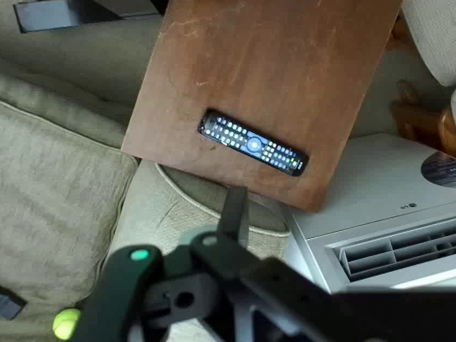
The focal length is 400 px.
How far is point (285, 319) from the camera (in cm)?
8.0
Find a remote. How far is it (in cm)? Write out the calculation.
Pixel: (222, 129)
Edge pixels: (202, 120), (305, 166)
Span in the image = √((305 - 202)² + (166 - 120)²) = 113 px
Real span ≈ 21.2 cm
Depth = focal length × real span / span in the image = 400 × 21.2 / 113 = 75.0 cm
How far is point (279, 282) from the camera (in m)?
0.09
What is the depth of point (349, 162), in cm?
98.3
